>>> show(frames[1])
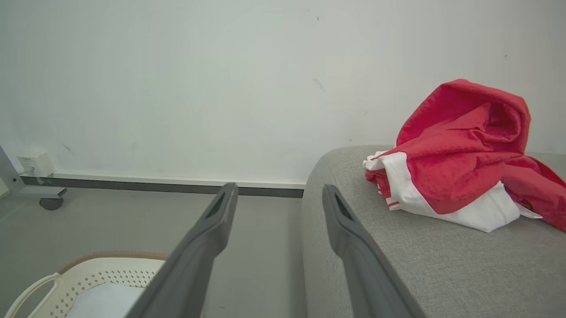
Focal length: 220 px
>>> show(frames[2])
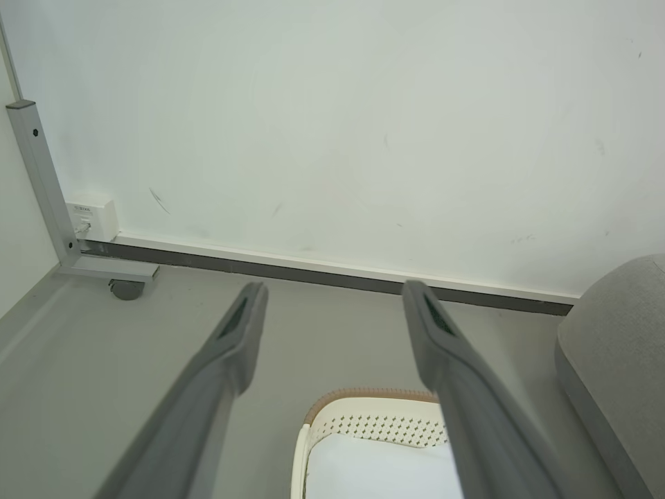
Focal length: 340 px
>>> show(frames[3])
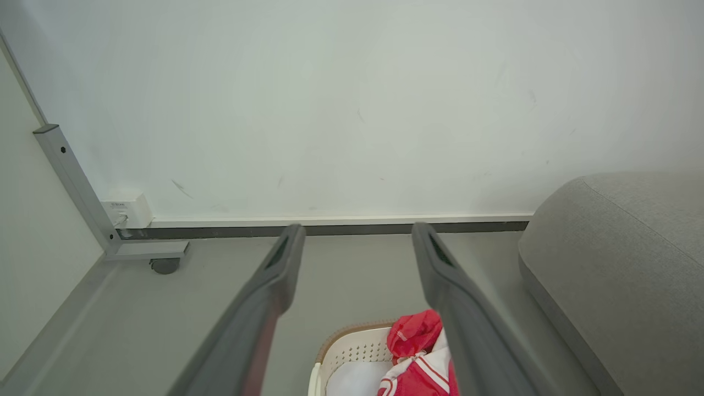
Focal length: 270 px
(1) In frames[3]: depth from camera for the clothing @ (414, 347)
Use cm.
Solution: Somewhere near 43.7 cm.
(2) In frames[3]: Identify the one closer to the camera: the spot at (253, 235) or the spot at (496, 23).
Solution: The closer one is the spot at (496, 23).
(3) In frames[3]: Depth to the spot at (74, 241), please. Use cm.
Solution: It's 54.2 cm away.
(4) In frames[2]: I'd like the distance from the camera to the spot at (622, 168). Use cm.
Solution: About 69.8 cm from the camera.
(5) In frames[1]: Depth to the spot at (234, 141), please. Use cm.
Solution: The depth is 74.2 cm.
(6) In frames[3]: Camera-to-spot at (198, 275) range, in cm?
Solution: Somewhere near 69.6 cm.
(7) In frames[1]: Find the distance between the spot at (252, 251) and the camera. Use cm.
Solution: 64.4 cm or so.
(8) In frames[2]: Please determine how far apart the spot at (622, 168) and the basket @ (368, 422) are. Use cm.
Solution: About 72.6 cm.
